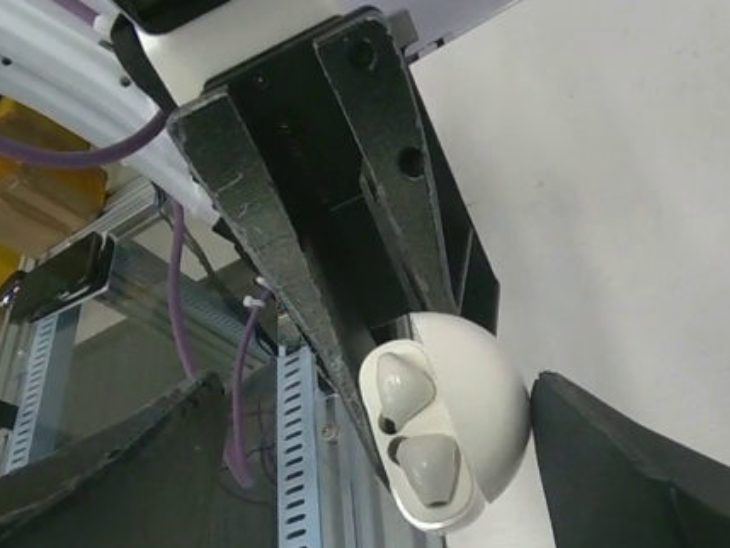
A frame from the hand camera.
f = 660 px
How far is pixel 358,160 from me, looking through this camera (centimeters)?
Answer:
20.9 cm, roughly.
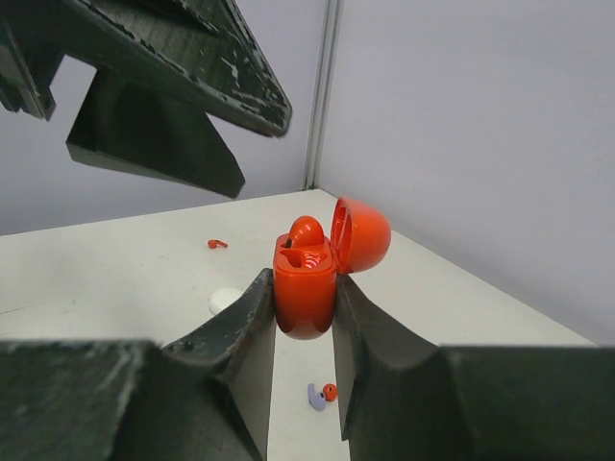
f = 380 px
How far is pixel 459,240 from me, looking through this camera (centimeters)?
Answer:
69.5 cm, roughly.
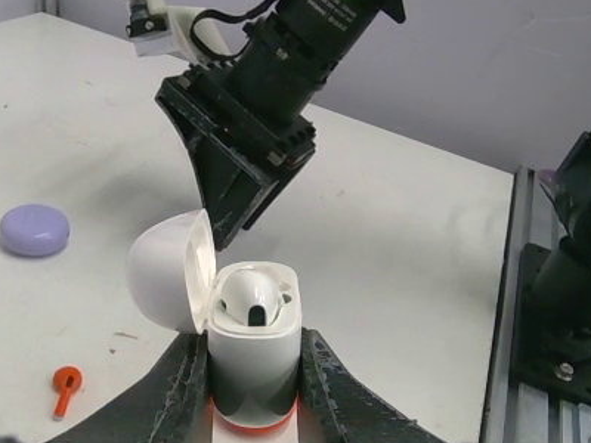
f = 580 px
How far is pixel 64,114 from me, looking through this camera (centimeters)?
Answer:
60.4 cm, roughly.
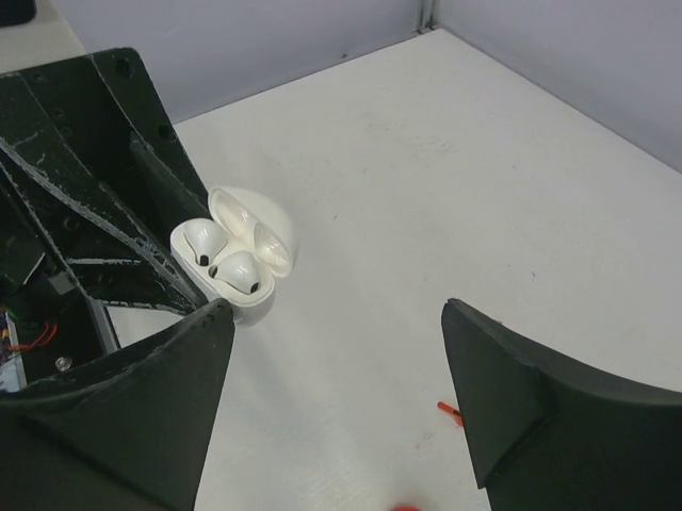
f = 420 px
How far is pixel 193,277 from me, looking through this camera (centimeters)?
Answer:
15.8 cm, roughly.
